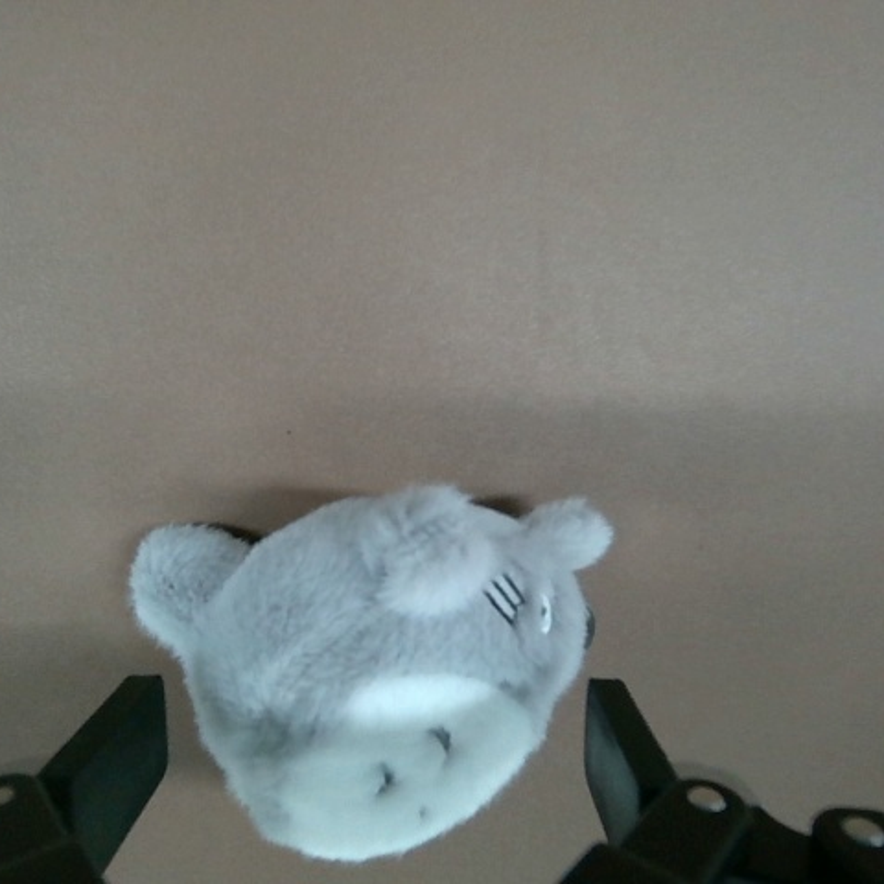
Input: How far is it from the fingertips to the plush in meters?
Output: 0.041 m
